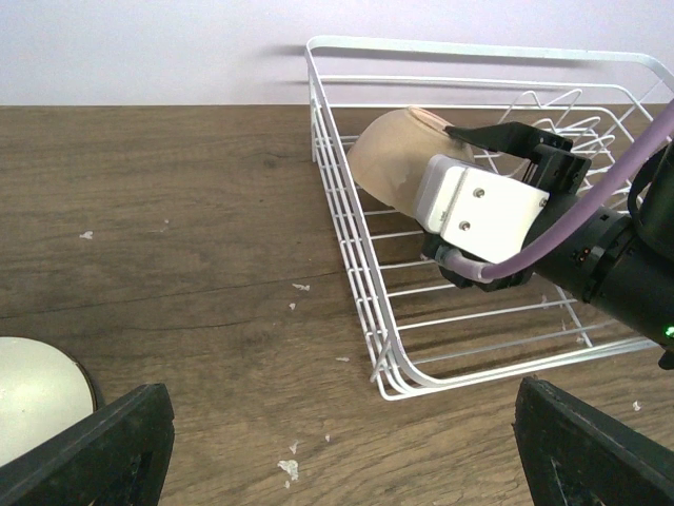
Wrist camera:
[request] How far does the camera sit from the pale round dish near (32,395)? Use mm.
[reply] 227 mm
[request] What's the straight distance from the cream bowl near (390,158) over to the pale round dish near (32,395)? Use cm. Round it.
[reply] 27 cm
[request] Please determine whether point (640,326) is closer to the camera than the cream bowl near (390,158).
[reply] Yes
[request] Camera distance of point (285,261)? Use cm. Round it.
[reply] 36 cm
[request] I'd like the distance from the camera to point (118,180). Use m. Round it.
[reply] 0.38 m
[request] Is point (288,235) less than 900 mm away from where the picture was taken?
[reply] Yes
